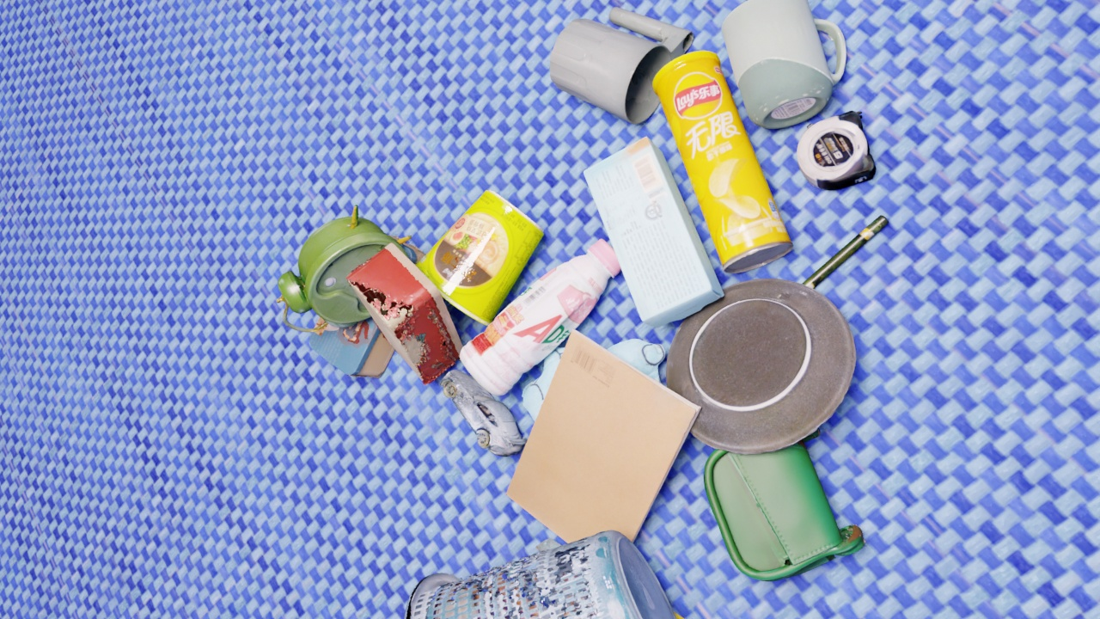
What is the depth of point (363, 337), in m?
0.918
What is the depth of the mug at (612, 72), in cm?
83.9
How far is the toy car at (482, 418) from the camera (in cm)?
87.0
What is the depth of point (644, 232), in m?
0.752
